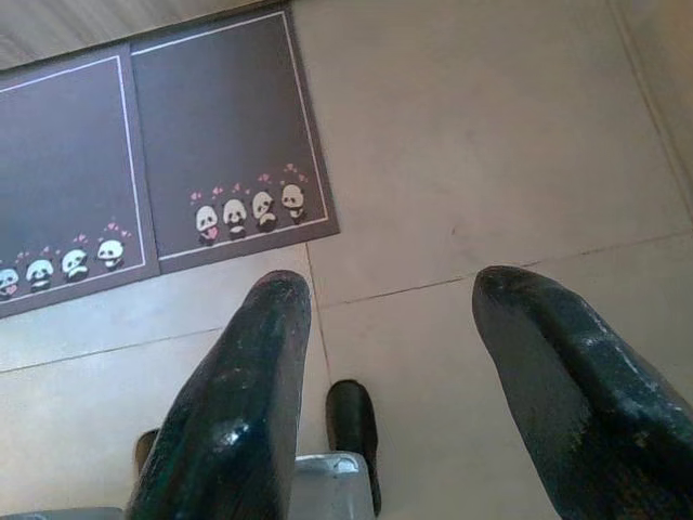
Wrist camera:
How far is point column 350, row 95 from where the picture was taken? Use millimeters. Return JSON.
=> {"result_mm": 746}
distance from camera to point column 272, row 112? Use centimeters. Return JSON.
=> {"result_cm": 75.4}
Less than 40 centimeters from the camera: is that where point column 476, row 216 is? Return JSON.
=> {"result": false}
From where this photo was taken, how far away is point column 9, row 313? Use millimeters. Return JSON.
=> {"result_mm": 733}
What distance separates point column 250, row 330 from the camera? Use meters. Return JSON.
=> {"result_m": 0.068}
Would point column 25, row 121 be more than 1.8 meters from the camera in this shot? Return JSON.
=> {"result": false}
